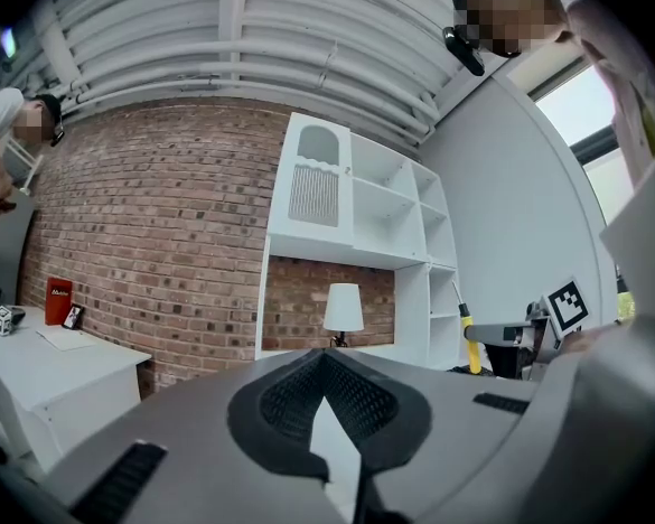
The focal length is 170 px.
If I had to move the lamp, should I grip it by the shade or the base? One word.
Base

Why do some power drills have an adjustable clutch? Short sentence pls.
It limits the torque so screws aren't overdriven or stripped.

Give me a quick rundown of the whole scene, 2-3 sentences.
It's a fisheye view of a room with a brick wall, white pipes along the ceiling and a white shelving unit with a lamp in its lower opening. A white desk with a red item on it is on the left, and a black gripper is in the foreground over a grey surface. Two people with blurred faces are partly visible at the upper left and upper right.

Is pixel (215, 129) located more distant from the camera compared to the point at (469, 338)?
Yes

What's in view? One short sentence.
A brick wall, white shelves, a lamp, a white desk, a red item, a small framed picture, a yellow and black tool, a black-and-white square marker, a black gripper and two people.

